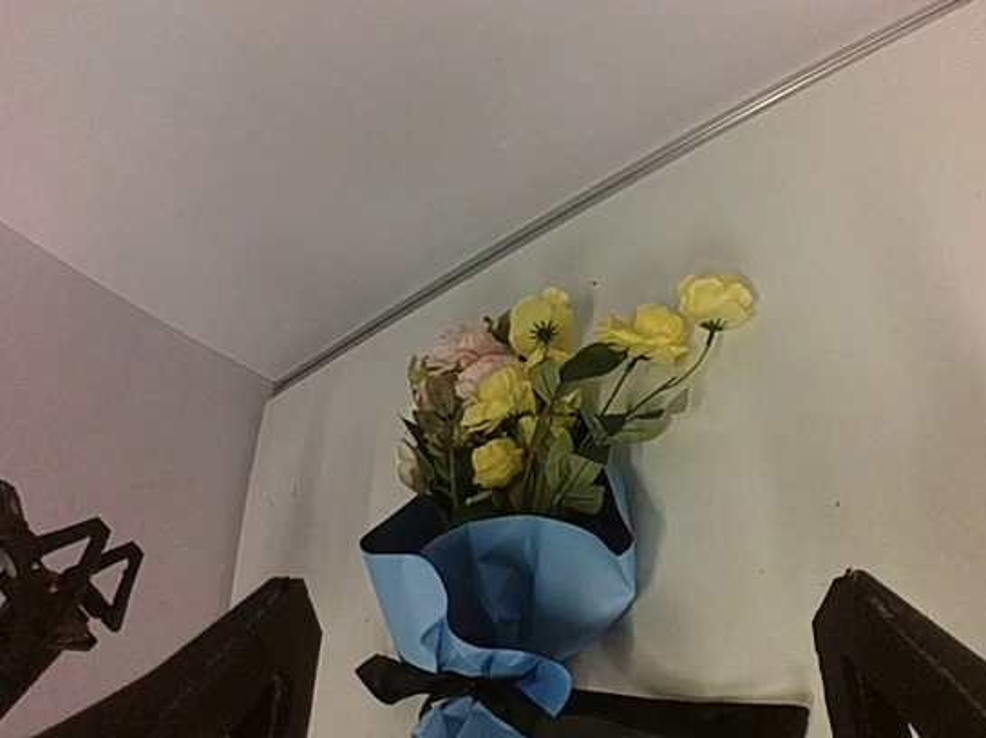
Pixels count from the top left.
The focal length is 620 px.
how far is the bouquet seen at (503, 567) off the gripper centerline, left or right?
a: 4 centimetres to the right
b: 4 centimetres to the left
b: 4 centimetres to the left
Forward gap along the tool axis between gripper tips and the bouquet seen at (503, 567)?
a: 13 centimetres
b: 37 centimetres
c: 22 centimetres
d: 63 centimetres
c: 22 centimetres
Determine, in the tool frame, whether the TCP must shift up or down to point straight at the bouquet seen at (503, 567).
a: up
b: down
b: down
